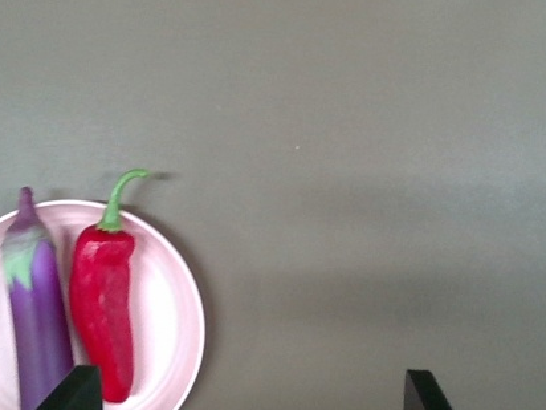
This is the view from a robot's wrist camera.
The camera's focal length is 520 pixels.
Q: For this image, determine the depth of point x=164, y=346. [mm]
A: 408 millimetres.
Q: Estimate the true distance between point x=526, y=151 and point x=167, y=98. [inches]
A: 12.0 inches.
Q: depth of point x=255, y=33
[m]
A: 0.417 metres.
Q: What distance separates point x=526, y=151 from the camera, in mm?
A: 434 millimetres.
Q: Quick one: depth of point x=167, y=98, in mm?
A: 413 millimetres.
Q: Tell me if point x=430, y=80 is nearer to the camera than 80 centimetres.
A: Yep.
